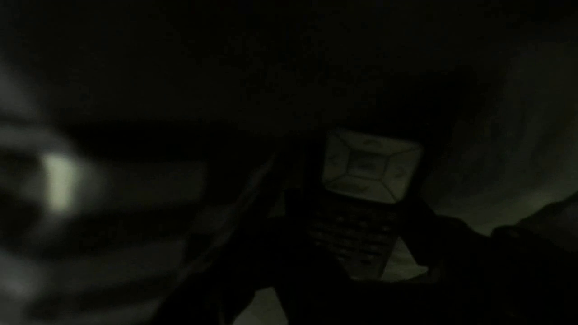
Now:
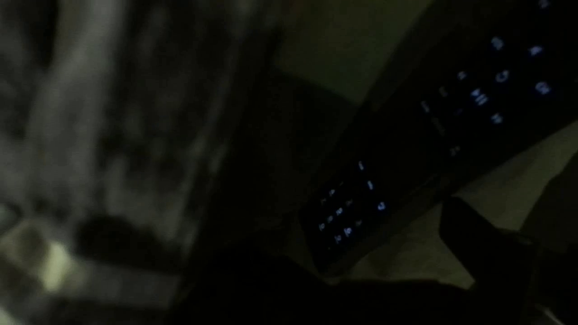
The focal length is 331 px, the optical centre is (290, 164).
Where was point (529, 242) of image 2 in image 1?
on the gripper
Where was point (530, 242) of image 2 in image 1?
on the gripper
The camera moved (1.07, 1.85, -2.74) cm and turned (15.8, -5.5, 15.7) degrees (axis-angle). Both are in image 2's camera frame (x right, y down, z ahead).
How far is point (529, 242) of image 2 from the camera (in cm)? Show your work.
Same point in image 1: it moves with the camera, so can't triangulate
Depth by eye: about 11.5 cm
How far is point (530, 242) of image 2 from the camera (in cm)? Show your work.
Same point in image 1: it moves with the camera, so can't triangulate
Depth by eye: about 11.5 cm
